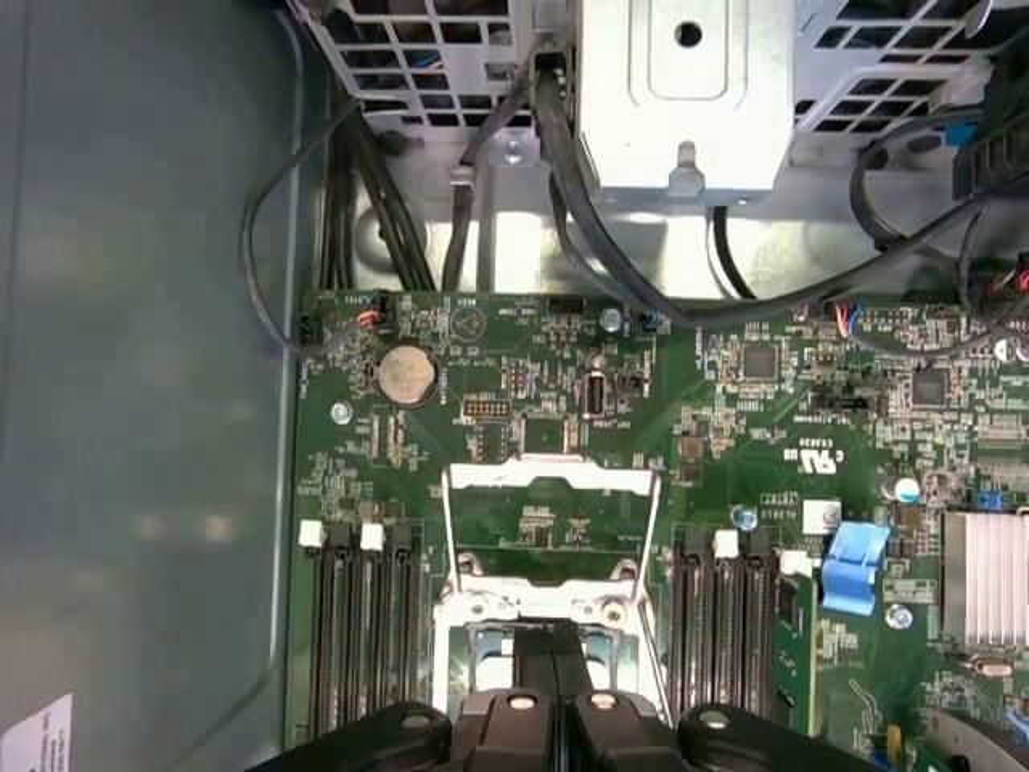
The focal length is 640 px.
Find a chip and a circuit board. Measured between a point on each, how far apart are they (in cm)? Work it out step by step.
Chip: at (759, 354), depth ≈ 22.1 cm
Circuit board: at (774, 422), depth ≈ 22.0 cm
Gap in the image plane ≈ 2.4 cm
Depth gap = 22.1 − 22.0 = 0.1 cm
Straight-line distance = √(gap in the image plane² + depth gap²) = √(2.4² + 0.1²) = 2.4 cm
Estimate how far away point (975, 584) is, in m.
0.205
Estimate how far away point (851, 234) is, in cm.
23.5
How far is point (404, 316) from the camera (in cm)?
22.8
